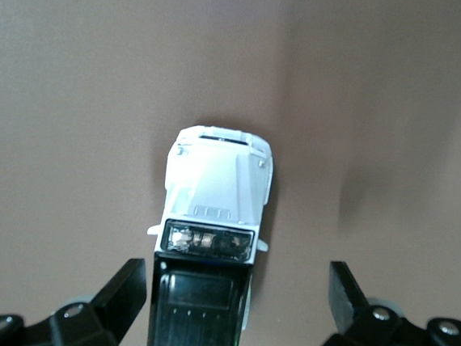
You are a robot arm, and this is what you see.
jaws-to-white jeep toy located at [212, 225] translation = 1 centimetre to the left, 3 centimetres up, 1 centimetre back.
